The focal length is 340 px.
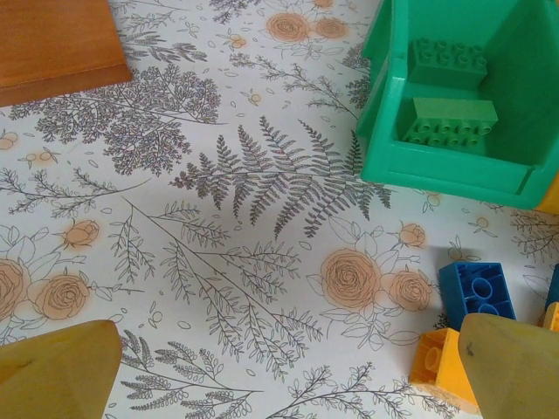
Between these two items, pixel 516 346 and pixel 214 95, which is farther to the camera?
pixel 214 95

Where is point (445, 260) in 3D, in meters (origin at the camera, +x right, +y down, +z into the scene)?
(0.113, 0.035, 0.235)

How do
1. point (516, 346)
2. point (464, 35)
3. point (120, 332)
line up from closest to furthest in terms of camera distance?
point (516, 346)
point (120, 332)
point (464, 35)

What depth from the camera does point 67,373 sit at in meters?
0.074

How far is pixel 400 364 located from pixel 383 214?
0.099 metres

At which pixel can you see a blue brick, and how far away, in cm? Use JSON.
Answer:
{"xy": [477, 292], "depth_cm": 21.4}

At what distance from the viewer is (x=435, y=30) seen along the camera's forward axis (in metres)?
0.298

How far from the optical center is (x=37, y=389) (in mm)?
66

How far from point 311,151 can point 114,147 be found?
144mm

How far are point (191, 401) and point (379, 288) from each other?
13.1 cm

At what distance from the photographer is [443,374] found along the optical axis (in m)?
0.174

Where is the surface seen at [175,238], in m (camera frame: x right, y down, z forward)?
(-0.070, 0.019, 0.221)

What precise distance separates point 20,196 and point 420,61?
318 mm

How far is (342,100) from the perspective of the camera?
0.286 m

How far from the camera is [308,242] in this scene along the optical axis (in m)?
0.230

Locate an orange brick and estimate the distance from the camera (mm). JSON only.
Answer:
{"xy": [441, 362], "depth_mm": 176}

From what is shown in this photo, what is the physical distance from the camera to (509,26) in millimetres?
276

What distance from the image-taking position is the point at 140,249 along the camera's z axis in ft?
0.709

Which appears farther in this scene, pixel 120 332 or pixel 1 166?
pixel 1 166
